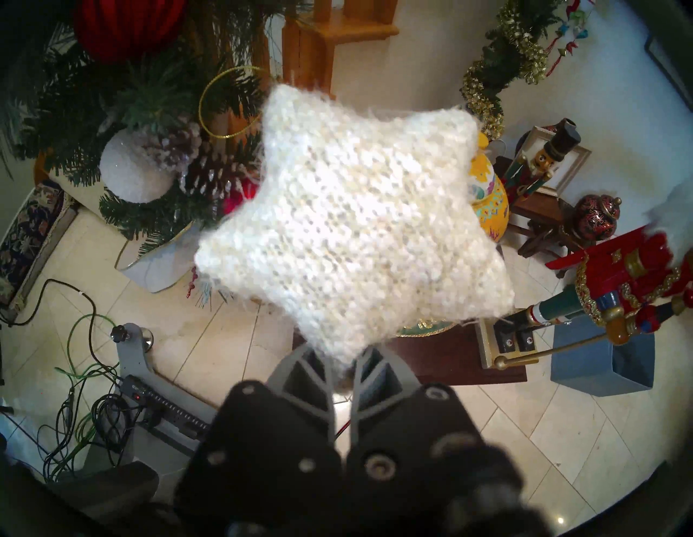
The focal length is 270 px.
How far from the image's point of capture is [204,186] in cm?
23.5

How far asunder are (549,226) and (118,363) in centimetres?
181.6

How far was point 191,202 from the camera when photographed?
24.7cm

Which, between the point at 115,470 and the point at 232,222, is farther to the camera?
the point at 115,470

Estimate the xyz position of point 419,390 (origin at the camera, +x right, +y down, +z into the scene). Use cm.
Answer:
(2.3, 3.7, 7.6)

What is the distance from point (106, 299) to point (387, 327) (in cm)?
132.2

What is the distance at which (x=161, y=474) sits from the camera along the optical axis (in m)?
0.586

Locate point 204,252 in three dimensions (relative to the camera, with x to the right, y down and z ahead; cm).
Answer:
(-4.8, -0.5, 8.8)

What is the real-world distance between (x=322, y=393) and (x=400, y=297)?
3.9 centimetres

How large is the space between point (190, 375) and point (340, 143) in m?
1.074

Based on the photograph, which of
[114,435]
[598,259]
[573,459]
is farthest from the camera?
[573,459]

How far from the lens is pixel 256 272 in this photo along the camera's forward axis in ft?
0.268

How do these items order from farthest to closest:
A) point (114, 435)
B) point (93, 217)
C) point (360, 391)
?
point (93, 217) > point (114, 435) > point (360, 391)

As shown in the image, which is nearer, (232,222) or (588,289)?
(232,222)

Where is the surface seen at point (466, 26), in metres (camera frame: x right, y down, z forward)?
(0.381, -0.730, 0.657)

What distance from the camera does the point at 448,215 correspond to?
0.262ft

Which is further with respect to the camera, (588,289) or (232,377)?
(232,377)

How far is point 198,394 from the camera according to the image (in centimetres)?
86.9

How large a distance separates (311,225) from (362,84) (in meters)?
0.907

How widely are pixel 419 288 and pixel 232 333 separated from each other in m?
1.023

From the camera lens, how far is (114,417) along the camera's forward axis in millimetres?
693

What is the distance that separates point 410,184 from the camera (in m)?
0.076

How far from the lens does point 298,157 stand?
3.04 inches
